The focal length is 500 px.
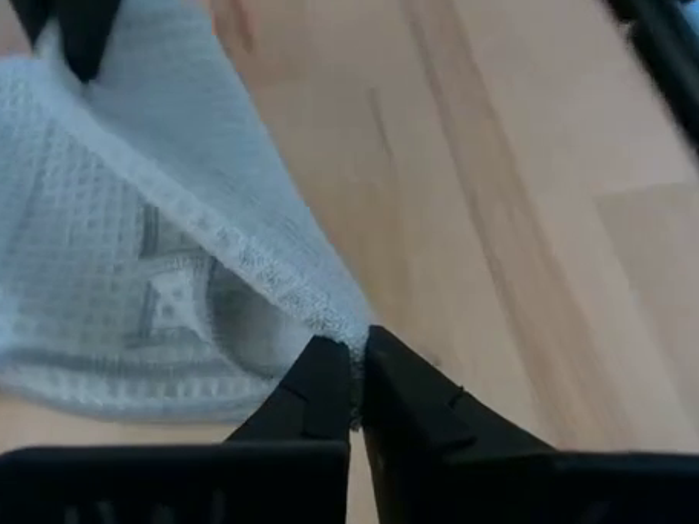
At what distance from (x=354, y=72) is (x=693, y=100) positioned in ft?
0.491

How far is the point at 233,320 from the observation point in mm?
171

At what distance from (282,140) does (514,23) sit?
13.4 cm

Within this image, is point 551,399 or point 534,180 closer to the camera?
point 551,399

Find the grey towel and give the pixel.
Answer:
[328,314]

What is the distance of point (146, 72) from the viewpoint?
178mm

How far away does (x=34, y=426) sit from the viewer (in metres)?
0.170

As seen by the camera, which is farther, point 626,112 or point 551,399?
point 626,112

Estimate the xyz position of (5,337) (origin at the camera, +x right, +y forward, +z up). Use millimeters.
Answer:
(-123, 168, -27)

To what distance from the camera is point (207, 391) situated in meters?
0.165

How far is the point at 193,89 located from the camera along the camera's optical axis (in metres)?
0.176

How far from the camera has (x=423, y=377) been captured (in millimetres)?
79

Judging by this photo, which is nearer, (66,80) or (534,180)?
(66,80)

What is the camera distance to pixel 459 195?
0.210 metres

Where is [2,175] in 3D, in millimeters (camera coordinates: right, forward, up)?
(-154, 208, 38)

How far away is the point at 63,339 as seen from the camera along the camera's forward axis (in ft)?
0.565

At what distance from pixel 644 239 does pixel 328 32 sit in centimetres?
17.5

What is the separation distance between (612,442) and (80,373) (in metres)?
0.183
